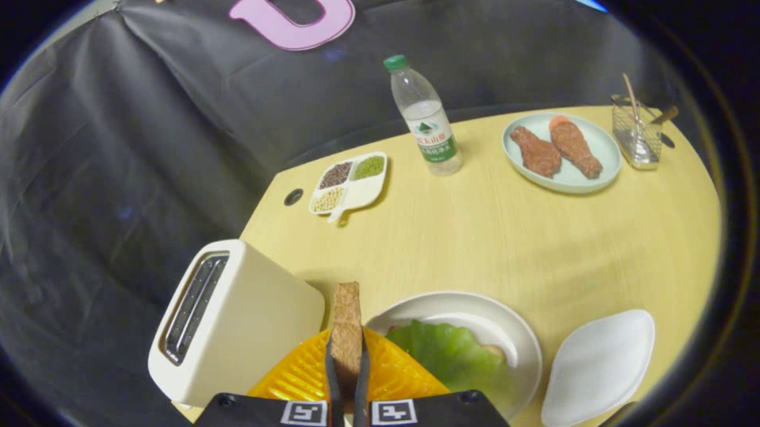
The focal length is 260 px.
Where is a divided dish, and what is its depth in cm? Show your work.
Location: (349, 183)
Endpoints: (308, 207), (388, 165)
Apparent size = sqrt((388 - 308)^2 + (207 - 165)^2) = 90 px
Physical size: about 17.9 cm
Distance = focal length * physical size / apparent size = 260 * 17.9 / 90 = 51.7 cm
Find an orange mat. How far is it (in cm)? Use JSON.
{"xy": [303, 376], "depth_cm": 8.8}
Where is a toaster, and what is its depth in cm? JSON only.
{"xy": [234, 321], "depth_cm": 20.5}
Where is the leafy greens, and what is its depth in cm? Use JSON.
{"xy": [451, 353], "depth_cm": 20.0}
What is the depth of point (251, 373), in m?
0.20
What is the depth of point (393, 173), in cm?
47.1
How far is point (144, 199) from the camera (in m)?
0.56
